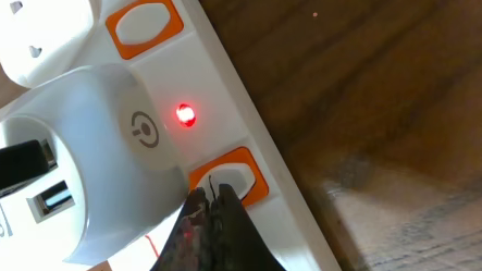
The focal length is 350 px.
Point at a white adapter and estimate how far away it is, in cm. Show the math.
Pixel: (45, 233)
Opposite edges: (19, 98), (103, 261)
Apparent size = √((103 − 19)² + (261 − 98)²) = 183 px
Real size ≈ 4.6 cm
Distance from the camera = focal length × real size / apparent size = 350 × 4.6 / 183 = 8.8 cm
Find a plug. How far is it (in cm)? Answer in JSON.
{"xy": [40, 10], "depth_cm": 12.0}
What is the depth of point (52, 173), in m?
0.082
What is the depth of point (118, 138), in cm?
7.9
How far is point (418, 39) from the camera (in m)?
0.100
